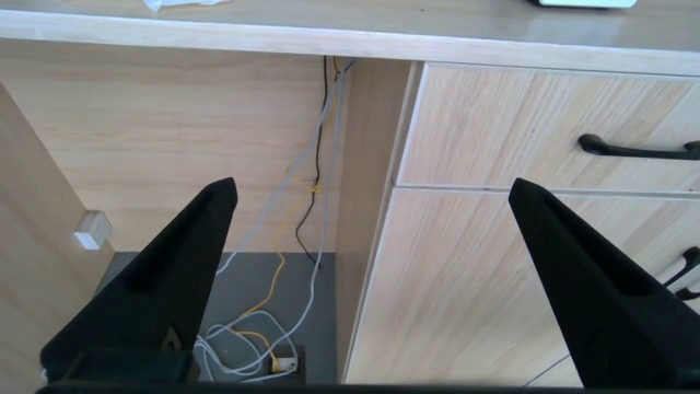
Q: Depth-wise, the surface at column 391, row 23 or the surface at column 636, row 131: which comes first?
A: the surface at column 391, row 23
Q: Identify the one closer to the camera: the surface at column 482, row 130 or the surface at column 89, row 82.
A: the surface at column 482, row 130
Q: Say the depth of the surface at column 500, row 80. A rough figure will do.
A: 0.29 meters
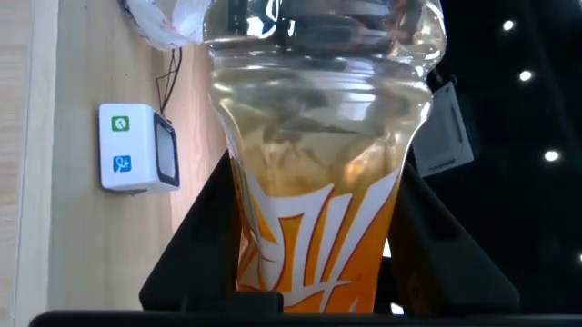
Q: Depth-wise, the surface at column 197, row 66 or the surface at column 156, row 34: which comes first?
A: the surface at column 156, row 34
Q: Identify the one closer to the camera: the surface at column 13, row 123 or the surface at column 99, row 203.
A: the surface at column 13, row 123
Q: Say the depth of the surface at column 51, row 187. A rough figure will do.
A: 0.24 meters
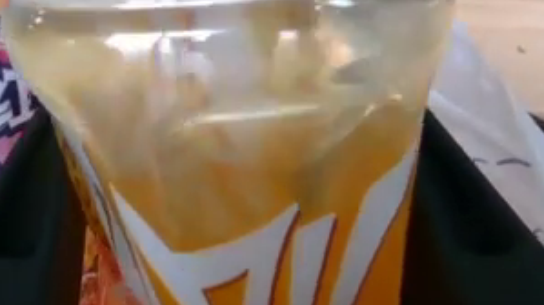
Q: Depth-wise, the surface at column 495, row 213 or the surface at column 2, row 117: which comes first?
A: the surface at column 495, row 213
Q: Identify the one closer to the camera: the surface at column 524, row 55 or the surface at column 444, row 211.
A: the surface at column 444, row 211
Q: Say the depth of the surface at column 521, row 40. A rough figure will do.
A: 0.42 meters
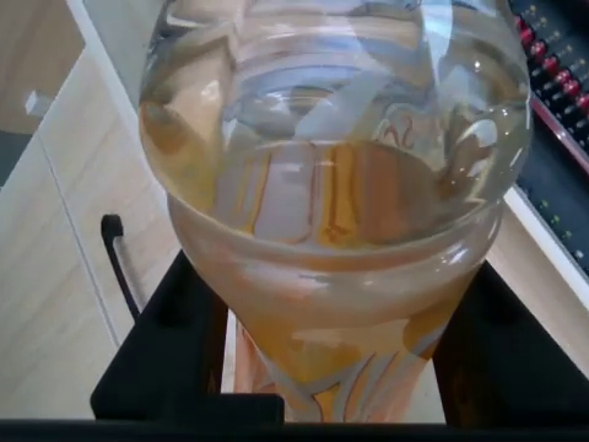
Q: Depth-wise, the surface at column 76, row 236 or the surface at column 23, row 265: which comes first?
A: the surface at column 76, row 236
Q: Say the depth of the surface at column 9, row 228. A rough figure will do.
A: 0.53 meters
